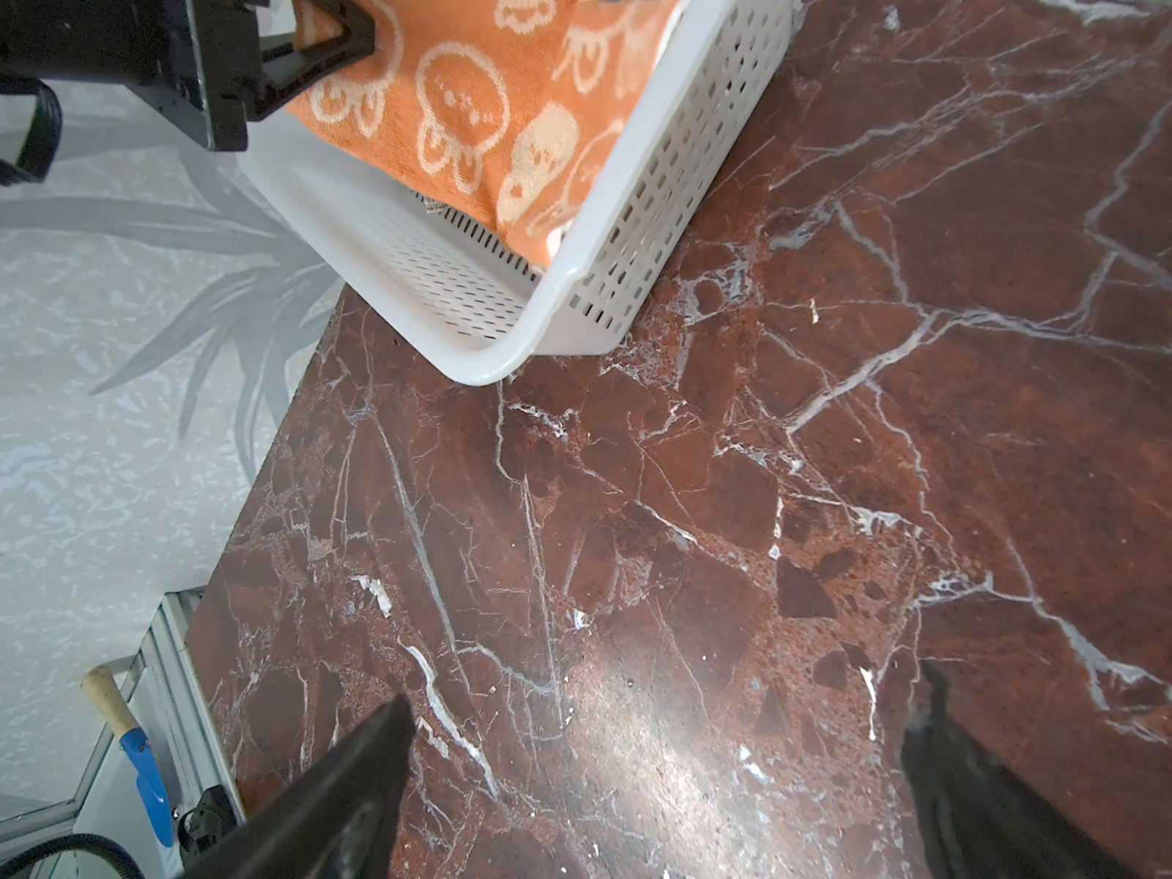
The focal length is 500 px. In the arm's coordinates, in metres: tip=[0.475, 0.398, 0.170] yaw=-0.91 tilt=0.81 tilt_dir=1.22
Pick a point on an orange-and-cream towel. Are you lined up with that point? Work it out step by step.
Orange-and-cream towel: at (460, 114)
Spot straight below the gripper: (809, 620)
Offset right in the picture ≈ -0.143 m
Offset up in the picture ≈ 0.239 m
Picture right, in the arm's axes = (cos(yaw), sin(yaw)) = (cos(-0.91), sin(-0.91)) = (0.614, -0.790)
Picture up, in the arm's axes = (-sin(yaw), cos(yaw)) = (0.790, 0.614)
Move = offset right × picture right + offset up × picture up = -0.143 × (0.614, -0.790) + 0.239 × (0.790, 0.614) = (0.101, 0.260) m
New position = tip + move = (0.475, 0.398) + (0.101, 0.260) = (0.576, 0.658) m
Distance to move = √(0.101² + 0.260²) = 0.279 m
Lined up (within 0.02 m)? 0.279 ≥ 0.02, so no
